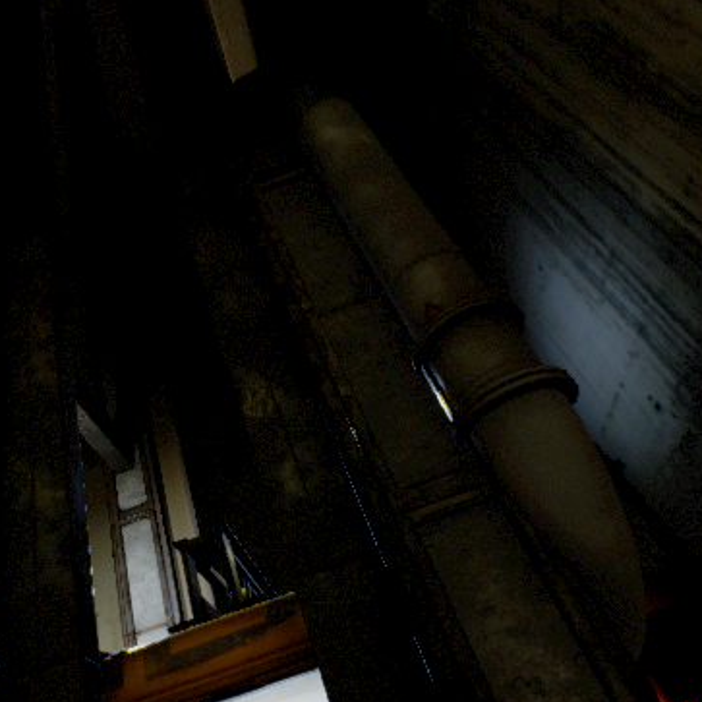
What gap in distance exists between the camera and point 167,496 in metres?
7.82

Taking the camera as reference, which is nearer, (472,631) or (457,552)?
(472,631)

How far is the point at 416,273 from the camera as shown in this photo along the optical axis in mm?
3770

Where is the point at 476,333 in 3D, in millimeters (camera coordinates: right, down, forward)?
(629, -70, 3405)

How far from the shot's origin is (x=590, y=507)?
9.66ft

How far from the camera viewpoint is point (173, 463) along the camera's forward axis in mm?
8141

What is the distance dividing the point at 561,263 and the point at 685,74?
240 cm

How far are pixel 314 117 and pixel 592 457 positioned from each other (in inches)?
131

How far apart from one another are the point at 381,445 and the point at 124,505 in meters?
5.75

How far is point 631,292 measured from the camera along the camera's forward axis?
563 cm

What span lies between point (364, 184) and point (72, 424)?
2704 millimetres

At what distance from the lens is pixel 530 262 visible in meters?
7.20

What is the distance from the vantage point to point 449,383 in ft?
11.2

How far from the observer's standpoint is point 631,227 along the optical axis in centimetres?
534

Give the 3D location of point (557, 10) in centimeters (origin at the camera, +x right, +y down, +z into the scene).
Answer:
(152, -257, 530)

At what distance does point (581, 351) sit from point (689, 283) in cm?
194

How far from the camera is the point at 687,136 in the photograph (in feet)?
14.7

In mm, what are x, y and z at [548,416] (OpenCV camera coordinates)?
(897, 329, 3069)

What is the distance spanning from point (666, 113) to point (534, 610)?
3.45 m
